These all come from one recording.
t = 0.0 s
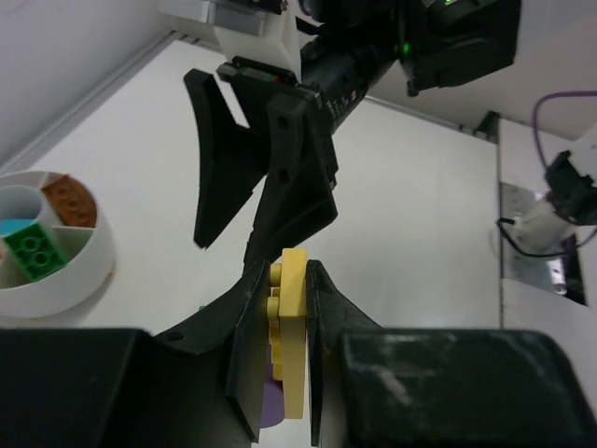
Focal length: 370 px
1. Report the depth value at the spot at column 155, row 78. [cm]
67.7cm
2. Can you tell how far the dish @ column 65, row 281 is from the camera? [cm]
35.9cm
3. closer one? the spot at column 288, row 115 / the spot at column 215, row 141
the spot at column 288, row 115
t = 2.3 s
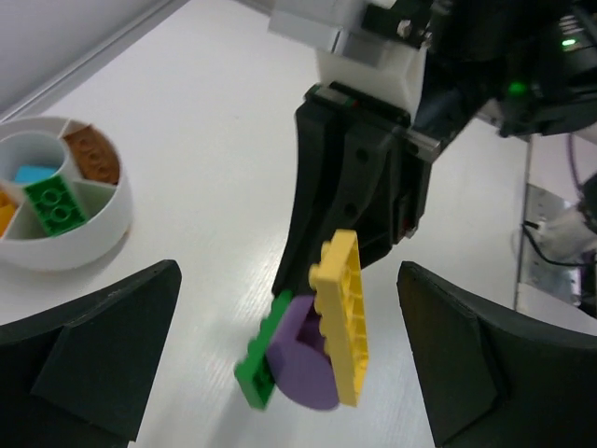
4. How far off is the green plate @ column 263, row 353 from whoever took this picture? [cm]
19.9cm
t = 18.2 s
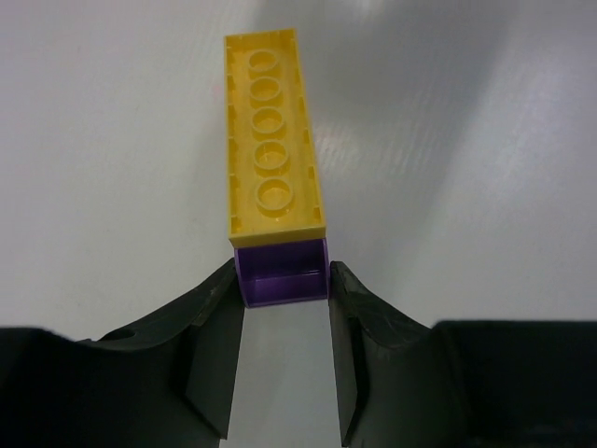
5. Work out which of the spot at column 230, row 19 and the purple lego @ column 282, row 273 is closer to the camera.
the purple lego @ column 282, row 273
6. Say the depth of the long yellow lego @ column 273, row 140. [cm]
13.1cm
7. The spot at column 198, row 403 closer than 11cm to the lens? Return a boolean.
true
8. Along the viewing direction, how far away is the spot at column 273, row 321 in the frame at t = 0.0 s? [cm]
12.7cm
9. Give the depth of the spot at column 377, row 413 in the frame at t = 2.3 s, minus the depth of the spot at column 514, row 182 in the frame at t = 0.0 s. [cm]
-25.5cm
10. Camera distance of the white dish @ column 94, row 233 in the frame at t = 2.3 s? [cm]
34.9cm
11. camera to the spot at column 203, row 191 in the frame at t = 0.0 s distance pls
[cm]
25.6cm
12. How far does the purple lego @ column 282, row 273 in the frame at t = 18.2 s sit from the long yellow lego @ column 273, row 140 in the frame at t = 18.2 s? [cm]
4.9cm
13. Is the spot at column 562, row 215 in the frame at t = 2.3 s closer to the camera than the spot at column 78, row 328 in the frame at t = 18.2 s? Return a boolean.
false
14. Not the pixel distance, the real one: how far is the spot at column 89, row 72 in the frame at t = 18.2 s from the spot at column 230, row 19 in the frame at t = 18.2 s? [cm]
8.5cm
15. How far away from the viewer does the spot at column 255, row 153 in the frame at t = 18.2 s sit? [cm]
13.1cm
